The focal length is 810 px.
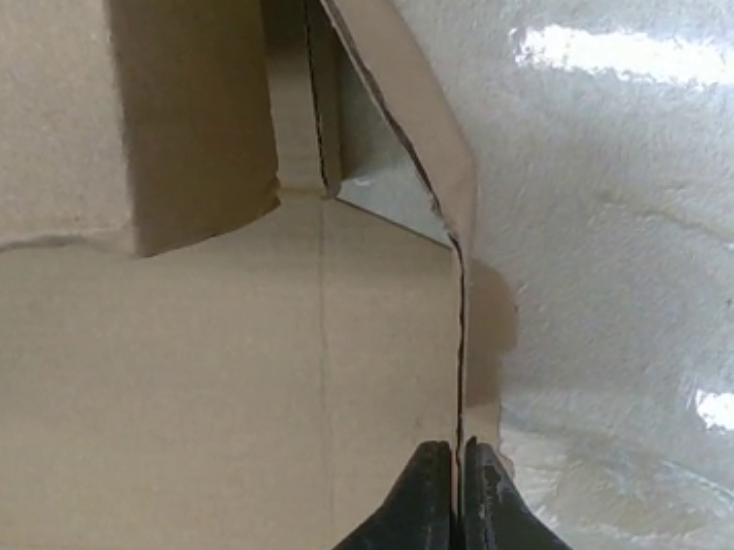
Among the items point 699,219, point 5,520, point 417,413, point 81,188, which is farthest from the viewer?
point 5,520

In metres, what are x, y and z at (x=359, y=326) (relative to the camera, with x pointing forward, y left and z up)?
(0.202, 0.001, -0.013)

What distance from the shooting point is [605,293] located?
0.613 ft

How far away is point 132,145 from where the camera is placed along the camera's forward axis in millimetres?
100

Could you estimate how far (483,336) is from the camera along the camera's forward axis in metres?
0.196

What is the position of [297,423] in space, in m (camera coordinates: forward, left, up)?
(0.210, 0.018, -0.038)

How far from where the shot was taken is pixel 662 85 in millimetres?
177

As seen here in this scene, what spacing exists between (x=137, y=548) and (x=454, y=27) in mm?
160

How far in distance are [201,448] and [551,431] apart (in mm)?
92

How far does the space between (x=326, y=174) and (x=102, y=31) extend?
10.2 cm

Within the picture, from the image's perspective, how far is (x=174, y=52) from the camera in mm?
111

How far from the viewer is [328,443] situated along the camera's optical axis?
21.0 centimetres

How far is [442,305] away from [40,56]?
0.117 m

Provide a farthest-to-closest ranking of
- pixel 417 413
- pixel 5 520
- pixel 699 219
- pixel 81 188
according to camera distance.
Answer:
pixel 5 520, pixel 417 413, pixel 699 219, pixel 81 188

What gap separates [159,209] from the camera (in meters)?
0.105

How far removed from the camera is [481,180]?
7.50 inches

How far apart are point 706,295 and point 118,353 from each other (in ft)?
0.483

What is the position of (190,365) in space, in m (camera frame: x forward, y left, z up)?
(0.213, 0.045, -0.024)

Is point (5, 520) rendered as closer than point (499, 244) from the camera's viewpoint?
No

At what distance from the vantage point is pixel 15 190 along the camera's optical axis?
102 millimetres

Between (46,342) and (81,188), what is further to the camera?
(46,342)

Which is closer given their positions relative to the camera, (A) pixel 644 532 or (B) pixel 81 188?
(B) pixel 81 188

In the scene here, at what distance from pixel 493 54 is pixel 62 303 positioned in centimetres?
12.4
